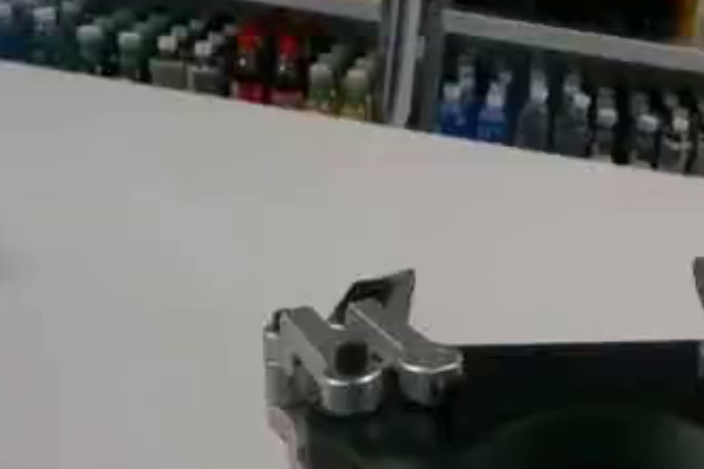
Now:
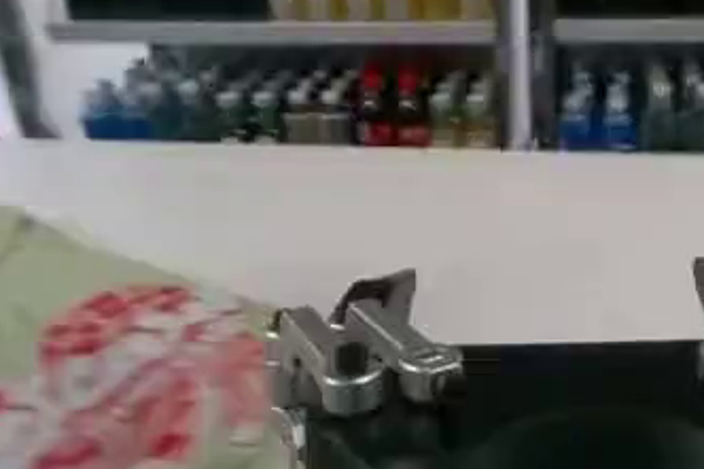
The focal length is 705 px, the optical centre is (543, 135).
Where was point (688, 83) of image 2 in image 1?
[566, 92]
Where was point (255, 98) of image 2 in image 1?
[120, 38]
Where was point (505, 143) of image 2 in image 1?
[385, 122]
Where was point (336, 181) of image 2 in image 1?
[173, 124]
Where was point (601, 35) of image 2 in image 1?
[488, 31]
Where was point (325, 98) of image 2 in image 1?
[198, 50]
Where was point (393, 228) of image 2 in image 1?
[221, 176]
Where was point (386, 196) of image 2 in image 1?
[223, 145]
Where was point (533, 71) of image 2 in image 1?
[418, 55]
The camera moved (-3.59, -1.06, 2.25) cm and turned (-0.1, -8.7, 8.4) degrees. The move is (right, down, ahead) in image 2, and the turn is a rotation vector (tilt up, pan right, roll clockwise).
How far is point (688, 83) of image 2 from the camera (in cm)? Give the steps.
In image 1: (566, 92)
Lens distortion: small
Without the rotation = (566, 92) rotated by (0.1, 8.7, -8.4) degrees = (667, 79)
Shift in x = 667 - 688 = -21 px
Pixels from centre = 667 - 543 = 124 px
Depth = (focal length · move right - pixels from centre · move ahead) / shift = (705 · (-3.59) - 124 · 2.25) / (-21) = (-2530.95 - 279) / (-21) = -2809.95 / (-21) = 133.8 cm
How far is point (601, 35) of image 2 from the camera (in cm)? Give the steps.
In image 1: (488, 31)
Lens distortion: small
Without the rotation = (488, 31) rotated by (0.1, 8.7, -8.4) degrees = (580, 31)
Shift in x = 580 - 601 = -21 px
Pixels from centre = 580 - 543 = 37 px
Depth = (focal length · move right - pixels from centre · move ahead) / shift = (705 · (-3.59) - 37 · 2.25) / (-21) = (-2530.95 - 83.25) / (-21) = -2614.2 / (-21) = 124.5 cm
